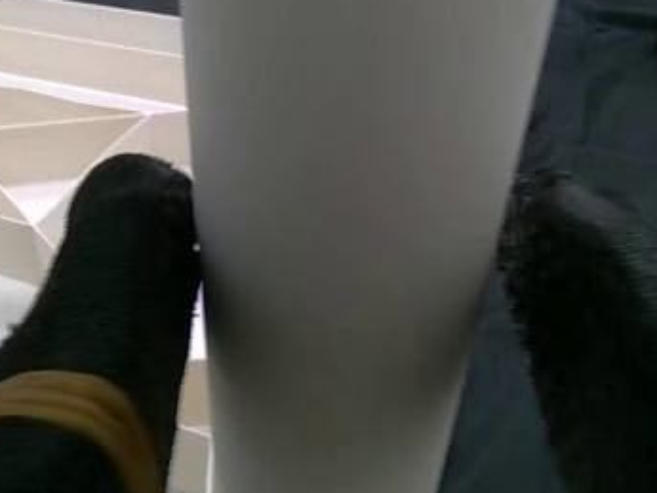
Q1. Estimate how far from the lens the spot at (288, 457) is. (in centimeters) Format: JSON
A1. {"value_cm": 9.5}

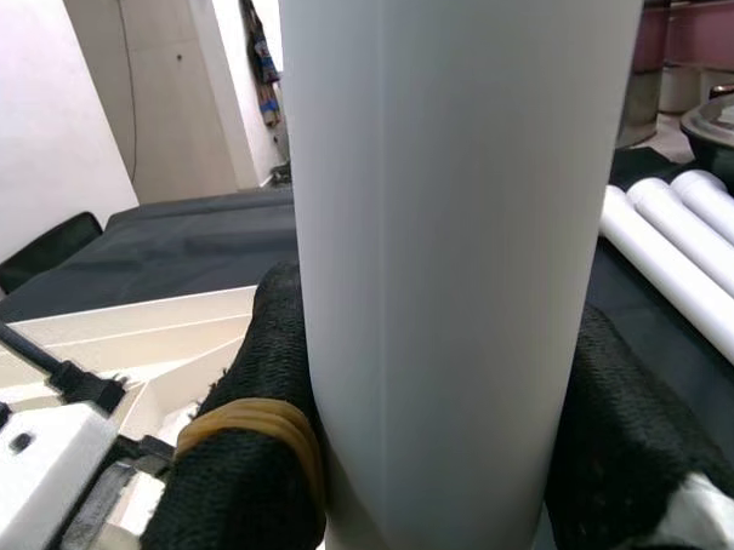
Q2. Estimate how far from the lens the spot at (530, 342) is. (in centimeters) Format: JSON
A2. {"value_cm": 5.6}

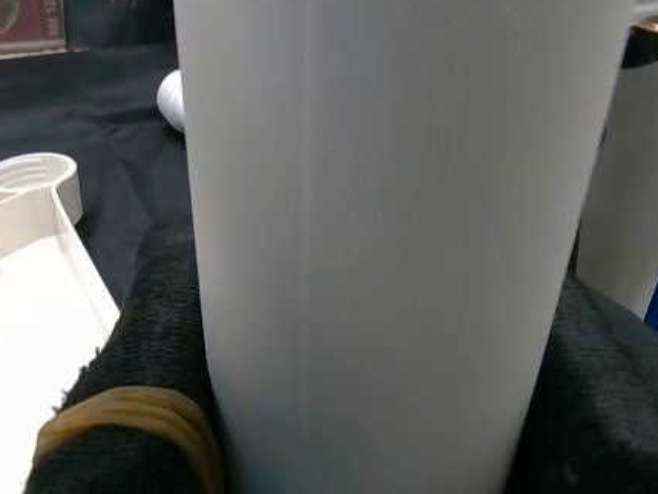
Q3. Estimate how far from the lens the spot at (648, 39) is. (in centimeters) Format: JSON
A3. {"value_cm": 48.4}

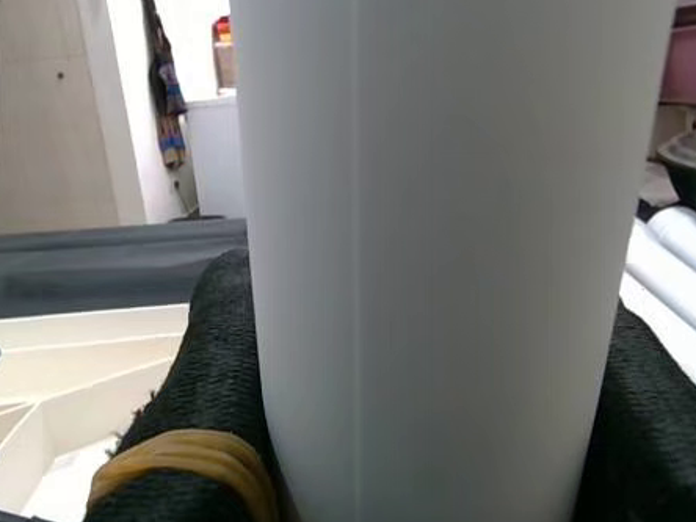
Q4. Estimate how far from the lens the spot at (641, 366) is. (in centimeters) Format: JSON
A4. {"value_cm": 6.6}

